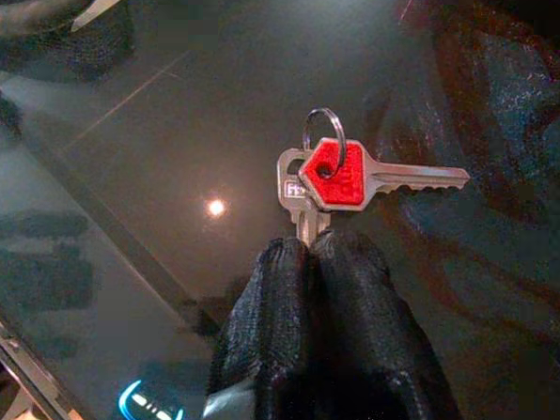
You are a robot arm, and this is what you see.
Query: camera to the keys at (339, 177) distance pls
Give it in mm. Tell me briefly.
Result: The range from the camera to the keys at (339, 177) is 115 millimeters.
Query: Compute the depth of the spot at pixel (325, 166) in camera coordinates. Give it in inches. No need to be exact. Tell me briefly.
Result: The camera sees the spot at pixel (325, 166) at a depth of 5 inches.
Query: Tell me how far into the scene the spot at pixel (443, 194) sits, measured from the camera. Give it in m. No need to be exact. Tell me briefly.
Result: The z-distance from the camera to the spot at pixel (443, 194) is 0.14 meters.
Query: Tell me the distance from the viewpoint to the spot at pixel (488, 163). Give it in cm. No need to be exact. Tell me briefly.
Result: The distance from the camera to the spot at pixel (488, 163) is 15 centimeters.
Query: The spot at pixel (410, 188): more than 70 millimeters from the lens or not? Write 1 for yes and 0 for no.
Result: 1
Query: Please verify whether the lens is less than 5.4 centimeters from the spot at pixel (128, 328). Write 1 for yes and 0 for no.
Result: 0
